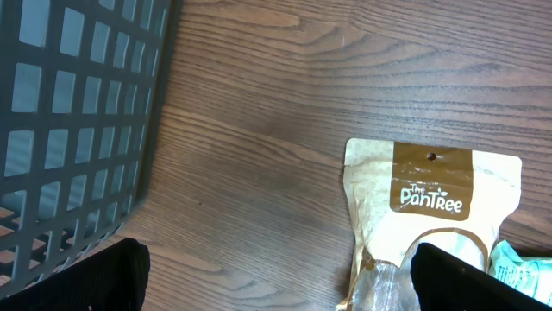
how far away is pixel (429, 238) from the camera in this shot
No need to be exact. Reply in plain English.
Estimated at 25 cm.
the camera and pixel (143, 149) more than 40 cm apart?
no
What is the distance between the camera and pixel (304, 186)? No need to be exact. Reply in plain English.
It's roughly 29 cm from the lens.
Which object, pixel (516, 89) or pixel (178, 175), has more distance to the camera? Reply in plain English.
Pixel (178, 175) lies farther out.
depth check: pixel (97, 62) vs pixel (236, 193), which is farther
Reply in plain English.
The farther one is pixel (236, 193).
